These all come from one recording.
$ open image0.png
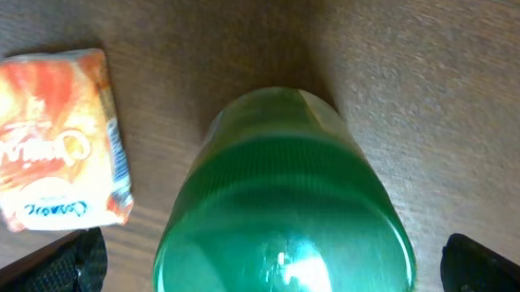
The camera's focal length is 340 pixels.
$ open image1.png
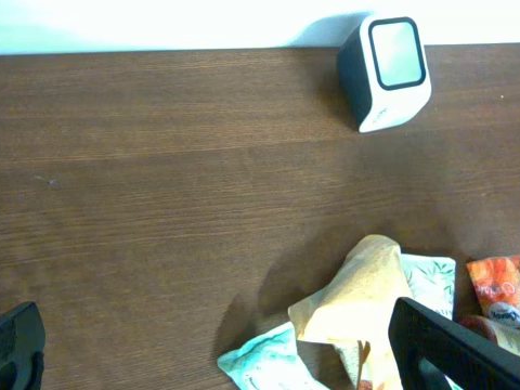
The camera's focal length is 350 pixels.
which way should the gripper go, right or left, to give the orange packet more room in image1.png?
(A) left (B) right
A
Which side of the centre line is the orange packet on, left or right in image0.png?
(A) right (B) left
B
